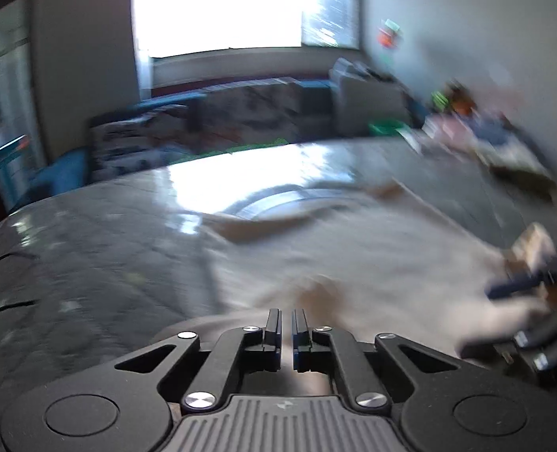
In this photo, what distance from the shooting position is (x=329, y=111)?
1946 millimetres

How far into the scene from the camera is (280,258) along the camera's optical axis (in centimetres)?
28.1

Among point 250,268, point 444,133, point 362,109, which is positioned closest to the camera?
point 250,268

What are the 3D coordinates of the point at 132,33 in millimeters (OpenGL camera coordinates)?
(-947, 1269, -1429)

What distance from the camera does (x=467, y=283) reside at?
0.233 metres

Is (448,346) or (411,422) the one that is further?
(448,346)

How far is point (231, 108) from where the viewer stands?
168.8cm

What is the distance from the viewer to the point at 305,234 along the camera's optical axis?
1.034 ft

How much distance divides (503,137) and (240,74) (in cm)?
191.3

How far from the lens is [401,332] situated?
19.3 centimetres

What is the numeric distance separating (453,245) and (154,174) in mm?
498

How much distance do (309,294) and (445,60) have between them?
2.311 meters

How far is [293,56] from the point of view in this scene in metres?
2.380

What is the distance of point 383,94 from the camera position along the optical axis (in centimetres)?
190.0

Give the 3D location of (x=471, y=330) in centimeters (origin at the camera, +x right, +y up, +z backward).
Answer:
(15.2, -8.0, -18.3)

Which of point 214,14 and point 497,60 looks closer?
point 497,60

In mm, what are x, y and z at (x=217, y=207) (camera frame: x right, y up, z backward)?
(-81, 25, -382)

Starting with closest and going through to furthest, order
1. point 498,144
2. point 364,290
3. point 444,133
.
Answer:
1. point 364,290
2. point 444,133
3. point 498,144

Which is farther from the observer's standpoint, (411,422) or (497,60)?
(497,60)

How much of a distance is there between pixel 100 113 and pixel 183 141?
664 mm

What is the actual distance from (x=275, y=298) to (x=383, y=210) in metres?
0.200

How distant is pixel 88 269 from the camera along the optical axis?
27.5cm

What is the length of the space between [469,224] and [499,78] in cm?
181.4
